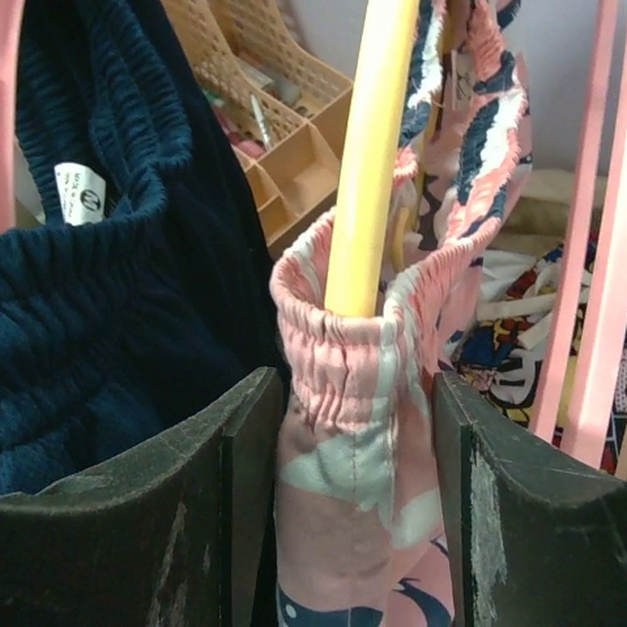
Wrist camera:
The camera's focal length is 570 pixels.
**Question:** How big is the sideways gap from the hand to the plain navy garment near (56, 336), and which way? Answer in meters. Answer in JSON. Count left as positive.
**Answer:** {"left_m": 0.065}

